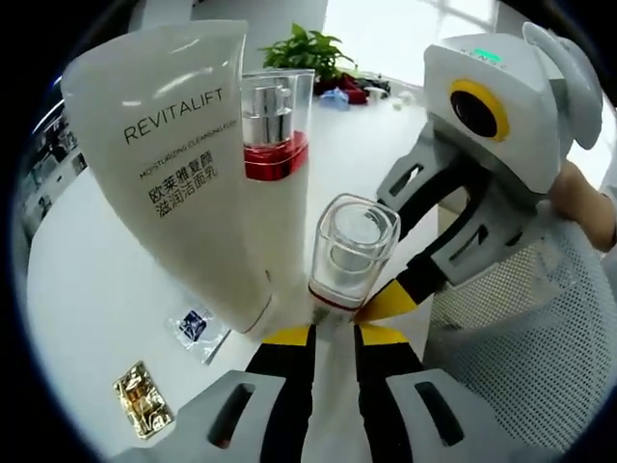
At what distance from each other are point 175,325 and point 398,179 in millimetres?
214

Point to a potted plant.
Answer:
(313,48)

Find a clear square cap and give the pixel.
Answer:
[351, 249]

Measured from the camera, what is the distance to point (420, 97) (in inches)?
58.56

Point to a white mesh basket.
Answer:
(521, 347)

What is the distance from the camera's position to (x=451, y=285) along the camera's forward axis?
92 millimetres

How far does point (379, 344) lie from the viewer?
0.081m

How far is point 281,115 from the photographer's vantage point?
7.4 centimetres

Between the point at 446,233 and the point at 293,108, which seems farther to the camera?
the point at 446,233

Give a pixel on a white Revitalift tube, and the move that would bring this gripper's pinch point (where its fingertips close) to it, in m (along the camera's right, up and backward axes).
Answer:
[183,164], offset (-0.037, 0.070, 0.082)

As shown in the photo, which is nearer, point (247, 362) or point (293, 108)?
point (293, 108)

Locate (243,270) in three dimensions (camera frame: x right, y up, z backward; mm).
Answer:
(-39, -15, -87)

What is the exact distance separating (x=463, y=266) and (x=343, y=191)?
219 millimetres

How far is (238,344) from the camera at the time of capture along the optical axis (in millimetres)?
137

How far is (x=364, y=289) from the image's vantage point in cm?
9.0

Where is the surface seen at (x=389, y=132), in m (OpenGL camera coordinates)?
(0.180, 0.309, -0.526)

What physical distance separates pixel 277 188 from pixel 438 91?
0.280ft

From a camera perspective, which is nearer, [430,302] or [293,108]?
[293,108]

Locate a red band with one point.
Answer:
(275, 145)

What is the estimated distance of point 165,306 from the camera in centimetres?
14.1

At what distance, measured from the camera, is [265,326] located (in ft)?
0.498

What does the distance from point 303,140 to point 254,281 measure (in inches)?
3.03
